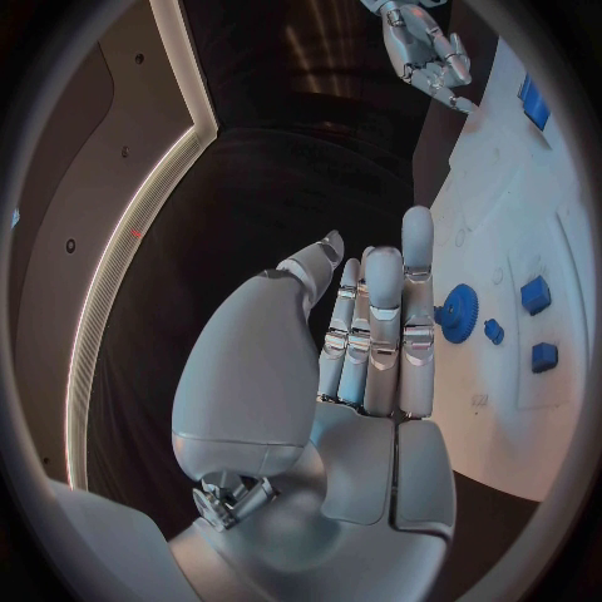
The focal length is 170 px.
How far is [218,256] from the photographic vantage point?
72.5cm

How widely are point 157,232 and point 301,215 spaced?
0.928m

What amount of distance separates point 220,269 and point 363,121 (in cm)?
103.5

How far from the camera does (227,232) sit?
754mm

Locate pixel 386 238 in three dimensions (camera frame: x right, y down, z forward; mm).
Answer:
(359, -218, 656)

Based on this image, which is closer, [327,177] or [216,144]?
[327,177]

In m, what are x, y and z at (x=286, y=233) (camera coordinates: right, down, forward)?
(-0.073, -0.241, 0.723)

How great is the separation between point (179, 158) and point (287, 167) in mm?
860

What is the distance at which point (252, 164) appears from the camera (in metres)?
0.869

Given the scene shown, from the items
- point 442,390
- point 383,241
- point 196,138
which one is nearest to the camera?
point 442,390

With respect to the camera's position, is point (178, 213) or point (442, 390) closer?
point (442, 390)

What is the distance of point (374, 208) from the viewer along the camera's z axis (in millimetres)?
697

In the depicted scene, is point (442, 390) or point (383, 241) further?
point (383, 241)

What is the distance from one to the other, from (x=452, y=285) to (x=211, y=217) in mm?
994

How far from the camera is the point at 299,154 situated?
846mm

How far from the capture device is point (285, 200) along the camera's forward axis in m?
0.772

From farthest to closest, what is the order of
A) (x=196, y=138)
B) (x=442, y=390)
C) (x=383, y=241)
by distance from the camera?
(x=196, y=138), (x=383, y=241), (x=442, y=390)

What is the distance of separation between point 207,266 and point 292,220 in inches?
17.11

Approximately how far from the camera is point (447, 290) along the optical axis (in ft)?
0.708

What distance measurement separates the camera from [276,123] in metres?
0.924

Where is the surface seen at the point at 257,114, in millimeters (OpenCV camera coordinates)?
(-329, -1090, 916)

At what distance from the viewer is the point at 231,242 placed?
738 mm

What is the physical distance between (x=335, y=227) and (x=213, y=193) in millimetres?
721
